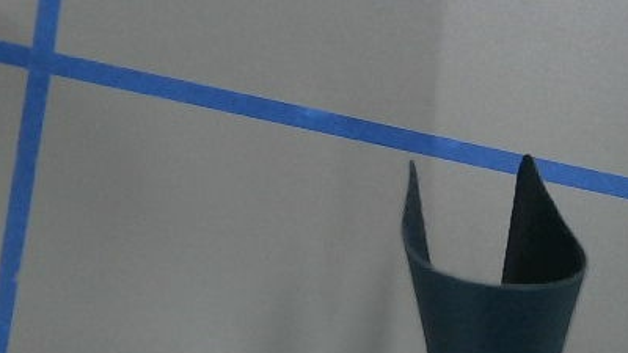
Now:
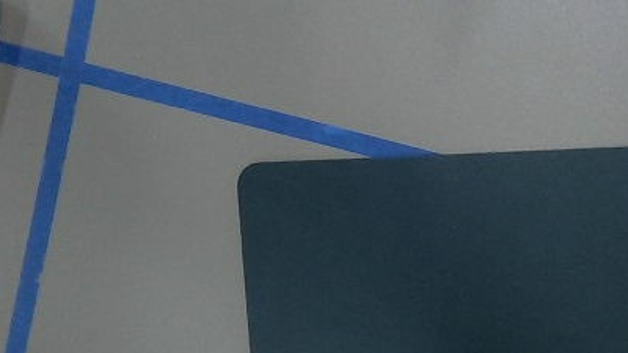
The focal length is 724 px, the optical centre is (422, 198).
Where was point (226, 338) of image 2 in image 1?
[213, 332]
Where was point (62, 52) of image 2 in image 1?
[30, 42]
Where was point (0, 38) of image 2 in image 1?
out of view
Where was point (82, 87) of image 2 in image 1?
[52, 77]
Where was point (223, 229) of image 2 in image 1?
[205, 220]
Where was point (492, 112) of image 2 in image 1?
[478, 88]
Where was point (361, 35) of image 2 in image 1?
[340, 13]
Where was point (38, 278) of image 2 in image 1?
[16, 277]
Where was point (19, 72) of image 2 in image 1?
out of view
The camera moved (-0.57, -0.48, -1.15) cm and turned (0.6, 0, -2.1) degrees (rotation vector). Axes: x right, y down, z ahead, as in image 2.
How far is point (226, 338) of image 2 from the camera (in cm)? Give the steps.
Match in image 1: (213, 332)
Lens distortion: small
Without the rotation = (213, 332) rotated by (-0.6, 0, 2.1) degrees = (208, 332)
Parallax in x = 208 - 226 = -18 px
Pixels from centre = 208 - 422 = -214 px
Depth = (focal length * move right - pixels from centre * move ahead) / parallax = (724 * (-0.57) - (-214) * (-1.15)) / (-18) = (-412.68 - 246.1) / (-18) = -658.78 / (-18) = 36.6 cm
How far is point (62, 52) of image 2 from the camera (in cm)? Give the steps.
Match in image 1: (30, 42)
Lens distortion: small
Without the rotation = (30, 42) rotated by (-0.6, 0, 2.1) degrees = (37, 36)
Parallax in x = 37 - 62 = -25 px
Pixels from centre = 37 - 422 = -385 px
Depth = (focal length * move right - pixels from centre * move ahead) / parallax = (724 * (-0.57) - (-385) * (-1.15)) / (-25) = (-412.68 - 442.75) / (-25) = -855.43 / (-25) = 34.2 cm
